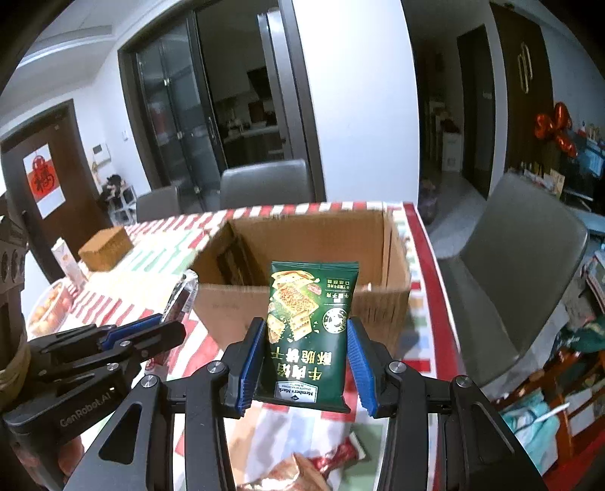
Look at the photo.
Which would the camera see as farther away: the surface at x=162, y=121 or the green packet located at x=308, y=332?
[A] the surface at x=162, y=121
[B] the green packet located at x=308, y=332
A

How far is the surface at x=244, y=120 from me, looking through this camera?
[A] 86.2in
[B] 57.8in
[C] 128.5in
C

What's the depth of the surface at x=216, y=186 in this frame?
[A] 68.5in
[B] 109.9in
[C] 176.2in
A

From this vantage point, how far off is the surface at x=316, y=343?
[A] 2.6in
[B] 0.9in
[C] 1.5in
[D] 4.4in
D

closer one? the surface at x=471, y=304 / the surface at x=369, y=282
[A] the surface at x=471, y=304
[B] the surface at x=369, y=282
B

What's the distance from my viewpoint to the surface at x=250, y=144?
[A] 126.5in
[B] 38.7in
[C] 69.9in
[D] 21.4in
A

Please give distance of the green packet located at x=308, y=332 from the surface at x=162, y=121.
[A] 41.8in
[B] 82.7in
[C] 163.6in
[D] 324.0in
B

